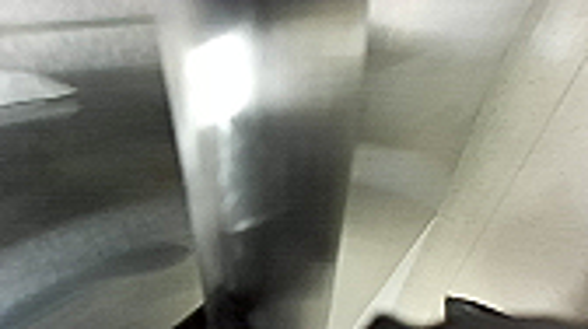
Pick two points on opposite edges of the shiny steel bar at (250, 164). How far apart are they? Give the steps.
Physical size ≈ 3.8 cm
Edges: (183, 164), (348, 164)
Size in the image = 348 − 183 = 165 px
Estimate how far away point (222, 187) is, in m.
0.070
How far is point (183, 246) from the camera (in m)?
0.163
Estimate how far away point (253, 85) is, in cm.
6.0
